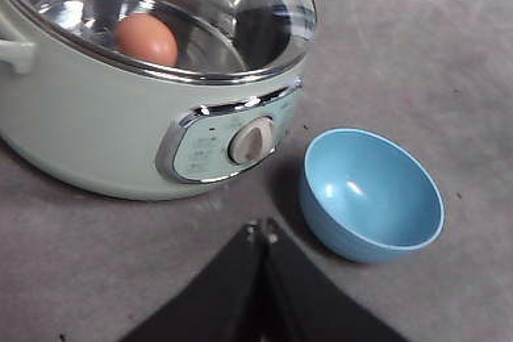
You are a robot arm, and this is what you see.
1. Distance of the egg from the gripper fingertips? Reply in plain English.
About 34.6 cm straight-line.
